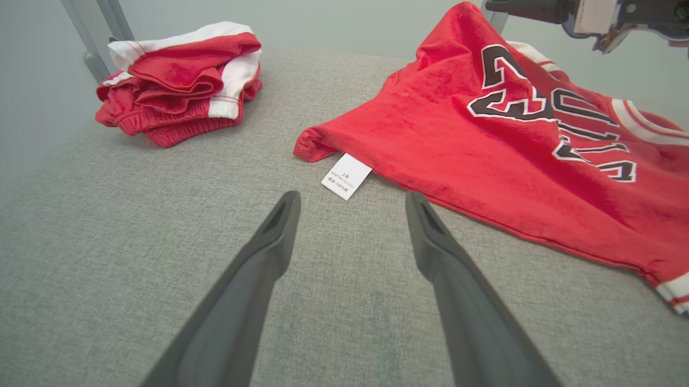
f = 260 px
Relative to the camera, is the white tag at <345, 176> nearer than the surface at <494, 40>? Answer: yes
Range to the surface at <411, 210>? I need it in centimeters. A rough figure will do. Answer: 10
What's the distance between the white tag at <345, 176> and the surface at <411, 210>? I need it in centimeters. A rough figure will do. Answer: 11
